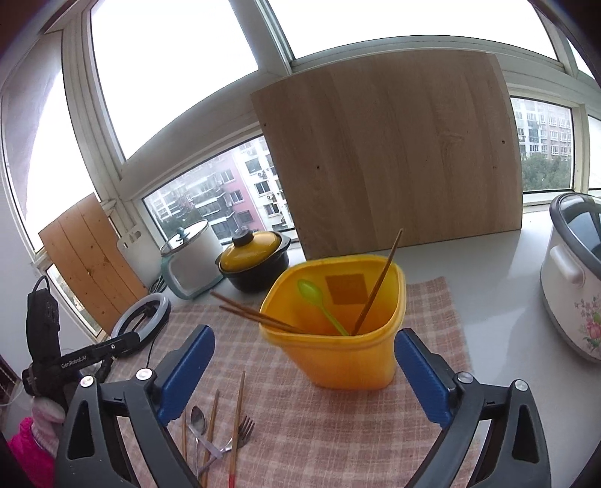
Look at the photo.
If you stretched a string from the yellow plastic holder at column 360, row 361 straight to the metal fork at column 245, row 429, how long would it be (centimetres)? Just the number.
20.2
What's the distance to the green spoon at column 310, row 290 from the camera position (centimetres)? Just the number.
28.8
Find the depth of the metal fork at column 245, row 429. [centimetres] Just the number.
25.1
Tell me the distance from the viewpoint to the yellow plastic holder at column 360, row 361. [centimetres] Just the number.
19.6
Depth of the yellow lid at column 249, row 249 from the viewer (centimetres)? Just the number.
48.9
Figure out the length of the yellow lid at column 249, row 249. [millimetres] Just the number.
143
